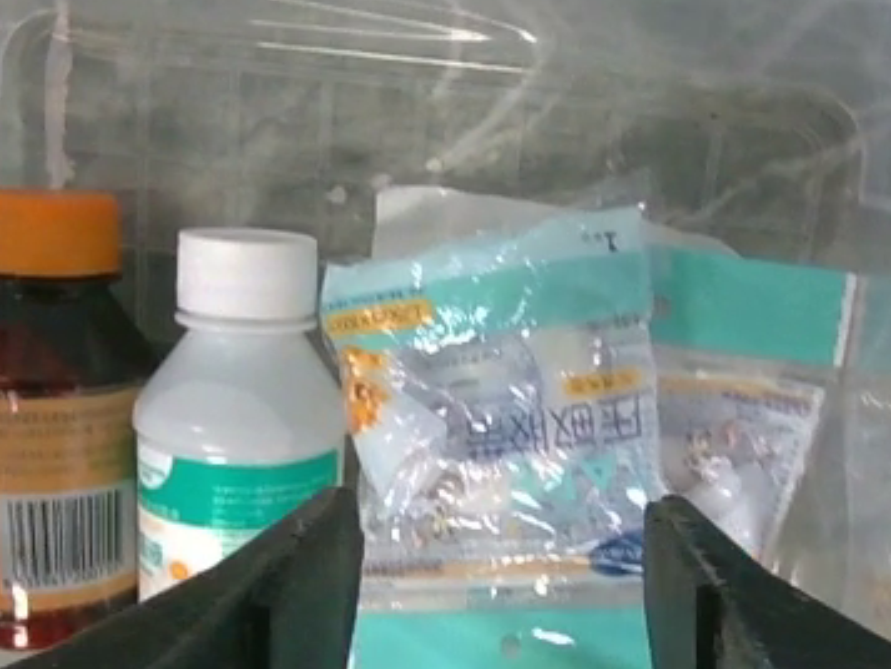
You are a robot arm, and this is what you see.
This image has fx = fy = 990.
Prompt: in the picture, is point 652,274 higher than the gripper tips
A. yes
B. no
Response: A. yes

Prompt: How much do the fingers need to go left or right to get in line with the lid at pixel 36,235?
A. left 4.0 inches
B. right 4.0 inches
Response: A. left 4.0 inches

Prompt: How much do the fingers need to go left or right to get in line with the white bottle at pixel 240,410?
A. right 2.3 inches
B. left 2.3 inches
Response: B. left 2.3 inches

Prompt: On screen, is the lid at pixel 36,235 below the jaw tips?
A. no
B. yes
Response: A. no

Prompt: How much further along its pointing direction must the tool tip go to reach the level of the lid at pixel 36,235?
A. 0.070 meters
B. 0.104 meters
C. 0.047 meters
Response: A. 0.070 meters

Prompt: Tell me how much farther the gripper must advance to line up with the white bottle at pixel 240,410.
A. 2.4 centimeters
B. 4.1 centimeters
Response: B. 4.1 centimeters

